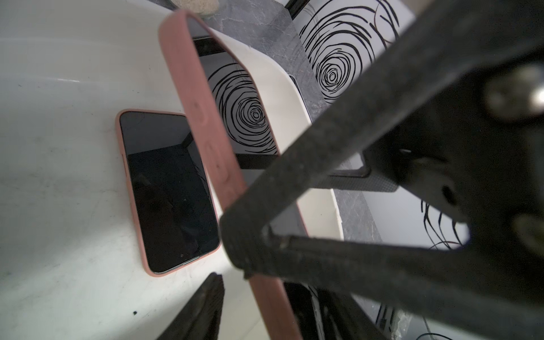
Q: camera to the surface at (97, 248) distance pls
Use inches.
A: 5.9 in
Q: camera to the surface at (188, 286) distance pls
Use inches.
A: 7.3 in
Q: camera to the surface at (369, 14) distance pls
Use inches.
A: 18.0 in
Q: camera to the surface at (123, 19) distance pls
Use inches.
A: 5.5 in
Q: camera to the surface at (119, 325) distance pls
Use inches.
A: 5.8 in
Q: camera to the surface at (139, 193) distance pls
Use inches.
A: 6.7 in
